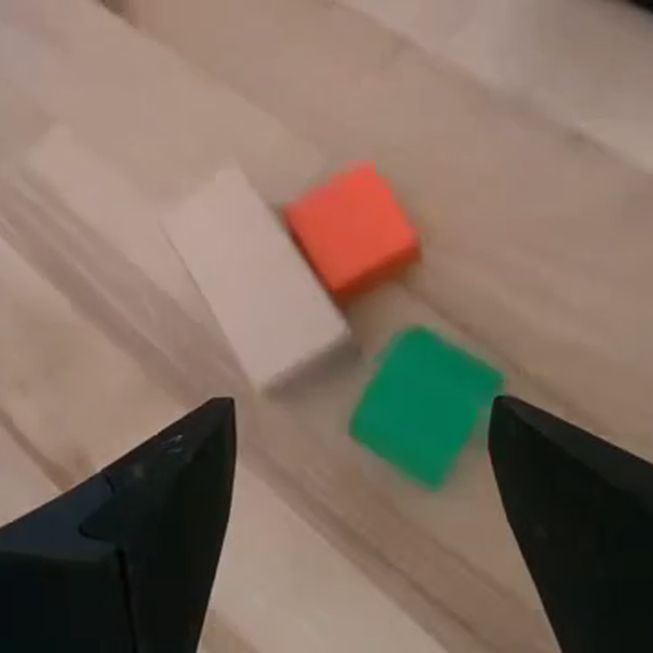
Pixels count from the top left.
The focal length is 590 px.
**If your gaze crosses the photo side to side and lands on the green block at pixel (434, 387) later than the plain tan wooden block at pixel (276, 314), which edge is it heading toward, left or right?**
right

**With the photo rotated by one half turn, is the green block at pixel (434, 387) to the right or left of the plain tan wooden block at pixel (276, 314)?**
left

